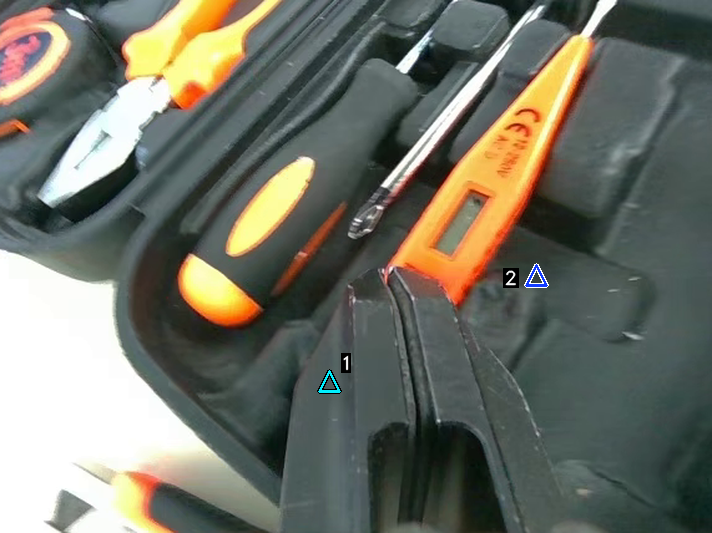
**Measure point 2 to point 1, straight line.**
6.9 cm.

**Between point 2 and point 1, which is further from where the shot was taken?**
Point 2.

